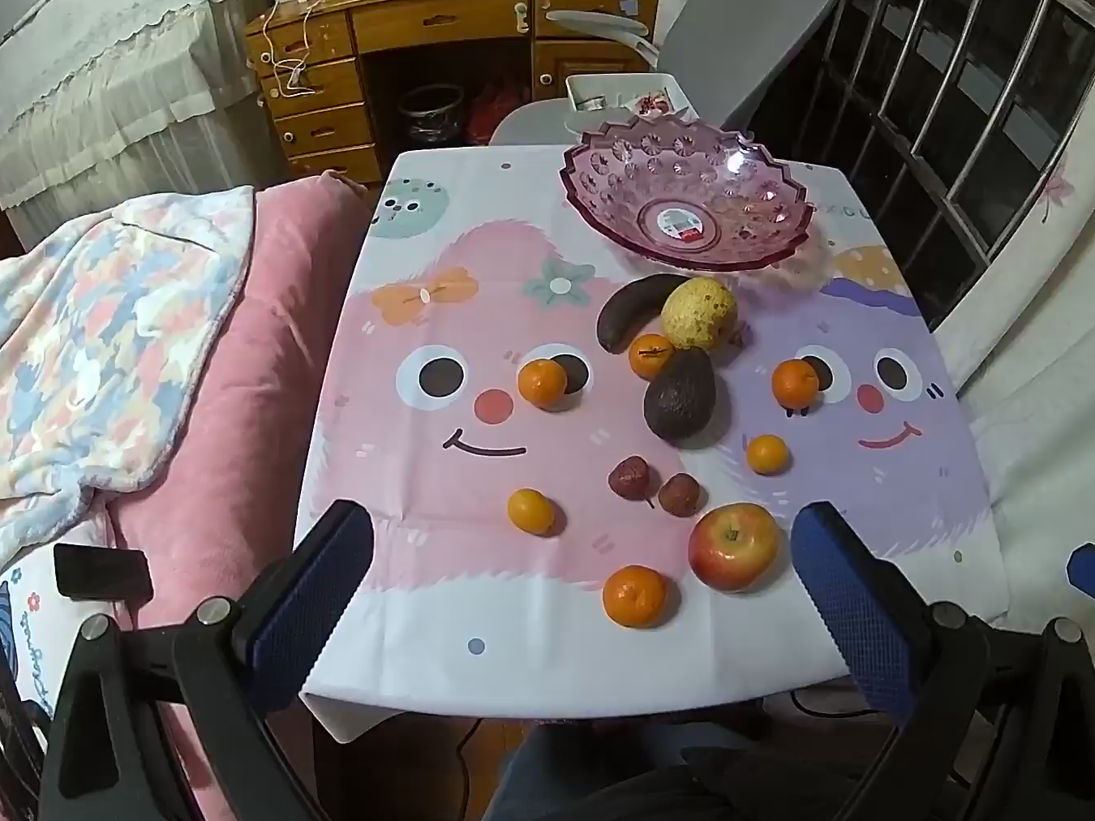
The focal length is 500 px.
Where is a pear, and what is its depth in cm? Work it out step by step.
Position in the image: (699, 312)
Opposite edges: (671, 343), (727, 287)
Span in the image = √((727 - 671)² + (343 - 287)²) = 79 px
True span ≈ 7.0 cm
Depth = focal length · true span / span in the image = 500 · 7.0 / 79 = 44.3 cm
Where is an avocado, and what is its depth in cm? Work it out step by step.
Position in the image: (681, 393)
Opposite edges: (656, 436), (709, 359)
Span in the image = √((709 - 656)² + (436 - 359)²) = 93 px
True span ≈ 7.6 cm
Depth = focal length · true span / span in the image = 500 · 7.6 / 93 = 40.9 cm
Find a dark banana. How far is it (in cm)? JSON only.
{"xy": [633, 310], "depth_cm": 45.9}
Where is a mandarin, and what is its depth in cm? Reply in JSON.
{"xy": [637, 595], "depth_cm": 31.4}
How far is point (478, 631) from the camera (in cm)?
32.6
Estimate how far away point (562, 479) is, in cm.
39.3
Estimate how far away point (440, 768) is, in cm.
74.1
